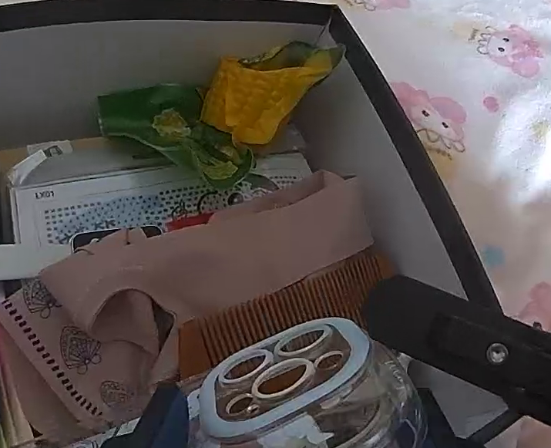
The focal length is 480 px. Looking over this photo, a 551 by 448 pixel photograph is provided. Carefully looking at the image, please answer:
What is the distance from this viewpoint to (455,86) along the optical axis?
0.404 meters

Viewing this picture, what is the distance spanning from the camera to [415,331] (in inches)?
4.45

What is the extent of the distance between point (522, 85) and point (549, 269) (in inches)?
7.34

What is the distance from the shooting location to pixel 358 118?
253mm

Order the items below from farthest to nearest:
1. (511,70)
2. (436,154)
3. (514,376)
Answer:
1. (511,70)
2. (436,154)
3. (514,376)

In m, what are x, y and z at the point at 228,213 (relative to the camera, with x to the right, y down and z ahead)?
(-0.021, -0.005, 0.216)

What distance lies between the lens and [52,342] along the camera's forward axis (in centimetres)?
16.5

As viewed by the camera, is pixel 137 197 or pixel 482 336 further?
pixel 137 197

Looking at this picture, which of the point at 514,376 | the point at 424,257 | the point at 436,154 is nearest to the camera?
the point at 514,376

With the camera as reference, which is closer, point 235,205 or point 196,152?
point 235,205

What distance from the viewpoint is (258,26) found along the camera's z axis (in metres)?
0.247

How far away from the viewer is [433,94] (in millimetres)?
392

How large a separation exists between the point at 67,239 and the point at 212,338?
84 mm

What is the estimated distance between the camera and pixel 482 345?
9.8 centimetres

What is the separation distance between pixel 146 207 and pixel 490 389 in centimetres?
17.8

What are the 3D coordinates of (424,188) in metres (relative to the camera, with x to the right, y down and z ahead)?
(0.070, -0.018, 0.217)

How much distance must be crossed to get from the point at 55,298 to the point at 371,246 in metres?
0.151

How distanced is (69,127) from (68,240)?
0.086m

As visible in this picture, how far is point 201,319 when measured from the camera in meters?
0.183

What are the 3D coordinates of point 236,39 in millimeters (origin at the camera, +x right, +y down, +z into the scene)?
(-22, -103, 250)

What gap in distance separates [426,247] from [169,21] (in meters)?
0.170

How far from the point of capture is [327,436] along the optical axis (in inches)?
4.31

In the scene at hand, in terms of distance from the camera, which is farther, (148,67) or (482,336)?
(148,67)
